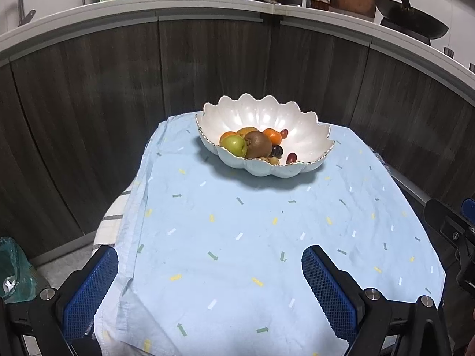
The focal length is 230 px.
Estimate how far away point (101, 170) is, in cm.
63.5
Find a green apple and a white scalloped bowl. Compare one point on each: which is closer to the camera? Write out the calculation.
Green apple: at (235, 144), depth ≈ 37.0 cm
White scalloped bowl: at (307, 139), depth ≈ 46.9 cm
Depths: 37.0 < 46.9
Closer: green apple
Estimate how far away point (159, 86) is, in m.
0.591
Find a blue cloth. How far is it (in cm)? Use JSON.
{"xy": [211, 298], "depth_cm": 23.9}
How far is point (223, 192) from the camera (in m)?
0.372
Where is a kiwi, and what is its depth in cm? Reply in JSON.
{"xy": [258, 143], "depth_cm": 39.0}
